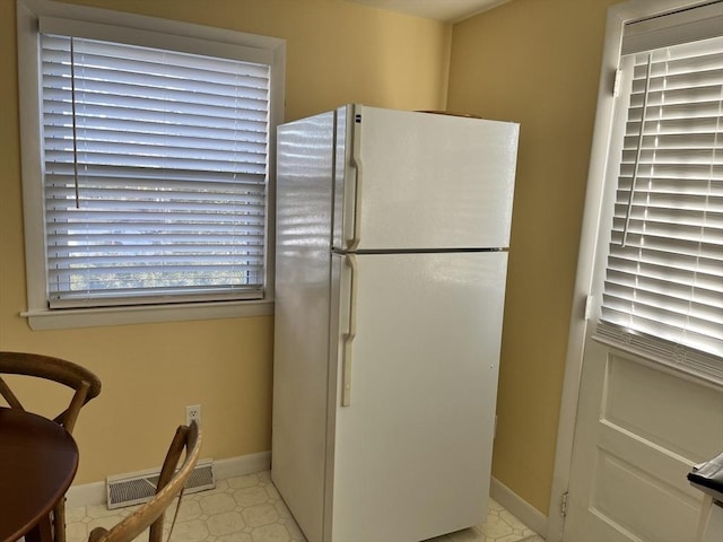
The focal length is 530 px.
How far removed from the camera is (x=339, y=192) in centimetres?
182

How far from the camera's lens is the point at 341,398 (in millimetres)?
1880

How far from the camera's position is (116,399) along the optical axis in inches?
92.7

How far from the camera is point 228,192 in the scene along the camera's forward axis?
2.46 metres

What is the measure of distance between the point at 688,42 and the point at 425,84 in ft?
4.47

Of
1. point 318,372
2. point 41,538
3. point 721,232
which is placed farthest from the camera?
point 318,372

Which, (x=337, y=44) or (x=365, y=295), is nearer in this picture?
(x=365, y=295)

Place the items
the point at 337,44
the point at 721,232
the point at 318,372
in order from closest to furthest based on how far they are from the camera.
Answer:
the point at 721,232 < the point at 318,372 < the point at 337,44

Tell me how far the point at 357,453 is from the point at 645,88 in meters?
1.63

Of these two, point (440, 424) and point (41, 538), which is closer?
point (41, 538)

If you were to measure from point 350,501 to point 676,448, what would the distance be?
3.74ft

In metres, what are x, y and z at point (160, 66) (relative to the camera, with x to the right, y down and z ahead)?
(-0.84, -0.86, 2.23)

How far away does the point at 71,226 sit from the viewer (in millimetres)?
2182

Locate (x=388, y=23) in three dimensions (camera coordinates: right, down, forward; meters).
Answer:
(0.13, -1.24, 2.65)

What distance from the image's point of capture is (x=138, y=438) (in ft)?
7.95

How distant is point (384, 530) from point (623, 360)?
1.10 metres

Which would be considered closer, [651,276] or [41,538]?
[41,538]

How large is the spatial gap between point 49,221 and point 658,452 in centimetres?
245

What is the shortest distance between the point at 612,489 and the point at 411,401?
828mm

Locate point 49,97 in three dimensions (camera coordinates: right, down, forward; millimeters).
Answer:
(-1222, -679, 2078)

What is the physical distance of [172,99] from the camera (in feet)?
7.44

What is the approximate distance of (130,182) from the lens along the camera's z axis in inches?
88.7

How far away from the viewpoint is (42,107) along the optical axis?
2.07 m
